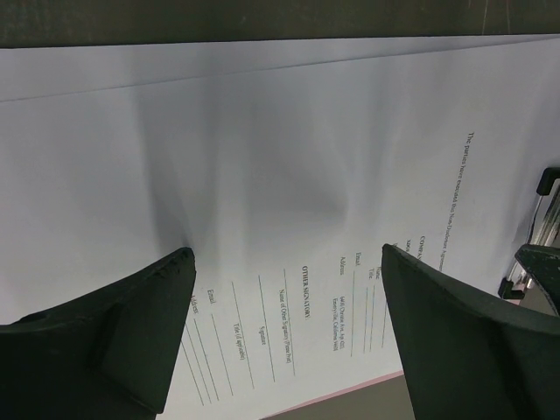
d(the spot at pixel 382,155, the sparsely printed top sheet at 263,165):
56mm
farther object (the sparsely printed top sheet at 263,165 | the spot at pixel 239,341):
the spot at pixel 239,341
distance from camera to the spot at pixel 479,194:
188mm
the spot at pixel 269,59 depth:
123mm
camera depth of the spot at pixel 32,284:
137mm
